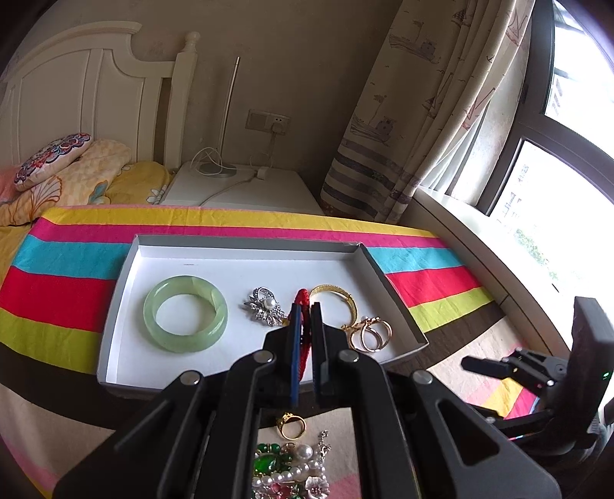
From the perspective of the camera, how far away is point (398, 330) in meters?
0.245

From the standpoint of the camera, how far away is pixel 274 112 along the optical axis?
0.857 meters

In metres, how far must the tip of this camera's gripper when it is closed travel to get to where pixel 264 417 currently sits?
0.097

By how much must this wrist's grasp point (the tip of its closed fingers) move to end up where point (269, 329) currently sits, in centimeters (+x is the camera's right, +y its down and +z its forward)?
(-3.4, 3.7, 8.2)

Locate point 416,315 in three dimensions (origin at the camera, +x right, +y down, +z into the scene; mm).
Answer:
(149, 84, 284)

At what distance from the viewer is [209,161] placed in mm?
851

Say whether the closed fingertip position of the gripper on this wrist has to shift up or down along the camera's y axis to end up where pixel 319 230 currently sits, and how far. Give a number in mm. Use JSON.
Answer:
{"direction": "up", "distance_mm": 71}

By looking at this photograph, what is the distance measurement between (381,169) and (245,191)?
470mm

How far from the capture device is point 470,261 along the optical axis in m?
0.455

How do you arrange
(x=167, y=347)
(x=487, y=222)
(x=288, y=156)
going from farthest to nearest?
(x=288, y=156)
(x=487, y=222)
(x=167, y=347)

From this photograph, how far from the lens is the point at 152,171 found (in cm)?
71.0

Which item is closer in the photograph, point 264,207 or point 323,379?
point 323,379

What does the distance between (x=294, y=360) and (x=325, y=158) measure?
1.092 metres

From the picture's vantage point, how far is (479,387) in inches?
7.95

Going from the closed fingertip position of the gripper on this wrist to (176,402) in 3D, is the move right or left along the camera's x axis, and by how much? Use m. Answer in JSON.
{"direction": "left", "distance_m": 0.042}

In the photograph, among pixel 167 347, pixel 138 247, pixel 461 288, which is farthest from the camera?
pixel 461 288

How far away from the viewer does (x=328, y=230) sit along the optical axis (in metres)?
0.396

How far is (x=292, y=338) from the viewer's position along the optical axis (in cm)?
9.5

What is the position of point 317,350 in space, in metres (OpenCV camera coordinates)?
(0.005, 0.038, 0.087)

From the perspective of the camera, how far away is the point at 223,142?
874mm

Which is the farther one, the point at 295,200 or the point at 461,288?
the point at 295,200

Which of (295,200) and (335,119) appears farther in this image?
(335,119)

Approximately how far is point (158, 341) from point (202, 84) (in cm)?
95.5

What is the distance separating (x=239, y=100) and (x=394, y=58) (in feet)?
2.015

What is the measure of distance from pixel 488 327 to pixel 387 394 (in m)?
0.385

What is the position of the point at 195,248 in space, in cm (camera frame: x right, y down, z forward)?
(-12.6, -0.5, 24.8)

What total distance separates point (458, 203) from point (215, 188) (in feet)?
2.687
